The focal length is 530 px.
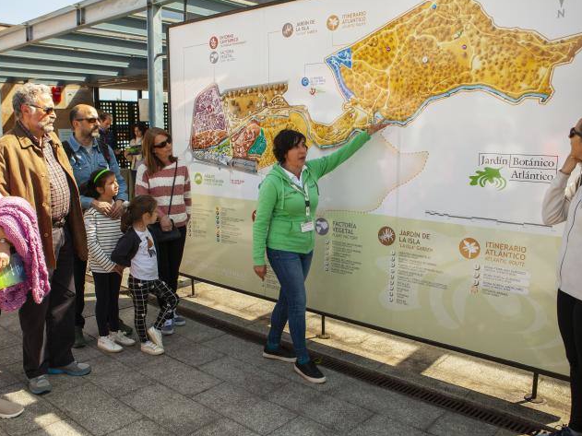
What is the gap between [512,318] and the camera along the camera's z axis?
3354mm

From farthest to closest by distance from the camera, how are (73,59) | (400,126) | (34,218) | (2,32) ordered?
(73,59) → (2,32) → (400,126) → (34,218)

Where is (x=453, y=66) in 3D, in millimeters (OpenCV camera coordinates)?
(1038, -969, 3397)

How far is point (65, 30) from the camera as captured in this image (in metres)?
7.02

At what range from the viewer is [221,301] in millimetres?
5619

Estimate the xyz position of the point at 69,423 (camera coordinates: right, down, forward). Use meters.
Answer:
(-1.35, 1.26, 3.19)

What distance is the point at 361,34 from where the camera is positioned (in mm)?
3821

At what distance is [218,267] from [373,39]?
2.61 m

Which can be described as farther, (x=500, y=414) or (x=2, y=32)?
(x=2, y=32)

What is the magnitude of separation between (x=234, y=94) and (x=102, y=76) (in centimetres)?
880

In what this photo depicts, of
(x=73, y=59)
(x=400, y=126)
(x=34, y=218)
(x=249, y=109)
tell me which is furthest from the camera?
(x=73, y=59)

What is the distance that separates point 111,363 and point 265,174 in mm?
2005

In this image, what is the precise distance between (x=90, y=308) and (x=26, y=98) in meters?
2.68

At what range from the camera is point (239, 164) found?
15.8ft

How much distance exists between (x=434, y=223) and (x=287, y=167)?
1.10 meters

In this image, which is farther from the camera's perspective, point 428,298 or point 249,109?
point 249,109

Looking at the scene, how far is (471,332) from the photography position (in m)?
3.53

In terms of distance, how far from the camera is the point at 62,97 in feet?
43.1

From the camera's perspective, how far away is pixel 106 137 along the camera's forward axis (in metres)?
11.8

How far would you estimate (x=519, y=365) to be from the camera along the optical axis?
132 inches

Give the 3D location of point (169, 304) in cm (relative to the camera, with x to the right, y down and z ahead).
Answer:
(-101, 71, 432)

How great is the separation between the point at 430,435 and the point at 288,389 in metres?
1.01
